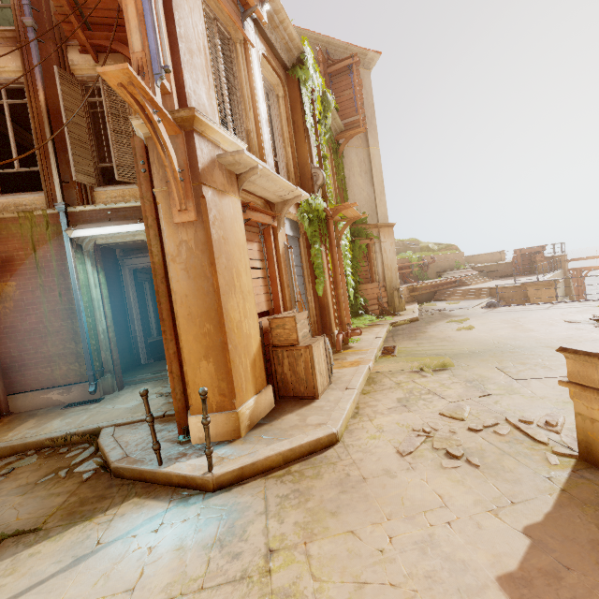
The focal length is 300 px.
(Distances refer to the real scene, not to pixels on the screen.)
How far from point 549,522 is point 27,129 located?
1534 centimetres

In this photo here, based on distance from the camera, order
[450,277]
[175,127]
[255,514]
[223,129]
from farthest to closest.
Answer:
[450,277] → [223,129] → [175,127] → [255,514]

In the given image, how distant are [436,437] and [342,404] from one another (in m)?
1.48

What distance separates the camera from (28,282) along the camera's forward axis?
270 inches

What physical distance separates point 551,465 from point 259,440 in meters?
3.33

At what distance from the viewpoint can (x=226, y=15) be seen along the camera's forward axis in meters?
6.34

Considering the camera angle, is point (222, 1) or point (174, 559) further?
point (222, 1)

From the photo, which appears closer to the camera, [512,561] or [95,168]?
[512,561]

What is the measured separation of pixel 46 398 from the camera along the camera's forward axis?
7043 millimetres

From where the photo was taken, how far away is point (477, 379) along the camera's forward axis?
18.4 ft

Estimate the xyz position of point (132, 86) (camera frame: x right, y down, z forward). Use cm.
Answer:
(-169, -215, 303)

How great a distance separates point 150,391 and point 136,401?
2.09 feet

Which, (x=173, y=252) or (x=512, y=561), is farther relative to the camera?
(x=173, y=252)

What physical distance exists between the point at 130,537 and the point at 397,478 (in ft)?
8.98

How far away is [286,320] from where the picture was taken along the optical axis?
5461 mm

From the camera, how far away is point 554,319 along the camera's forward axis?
958cm

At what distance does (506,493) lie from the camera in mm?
2807

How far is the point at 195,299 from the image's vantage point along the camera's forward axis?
13.9ft

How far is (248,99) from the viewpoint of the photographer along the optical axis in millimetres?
6801

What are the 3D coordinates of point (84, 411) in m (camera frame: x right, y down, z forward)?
(-4.56, 2.38, 6.36)

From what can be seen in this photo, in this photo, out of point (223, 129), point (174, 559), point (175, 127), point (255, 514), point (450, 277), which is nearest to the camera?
point (174, 559)

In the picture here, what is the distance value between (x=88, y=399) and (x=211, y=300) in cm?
538

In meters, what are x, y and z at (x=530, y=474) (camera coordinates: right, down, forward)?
(2.32, 1.76, 3.02)
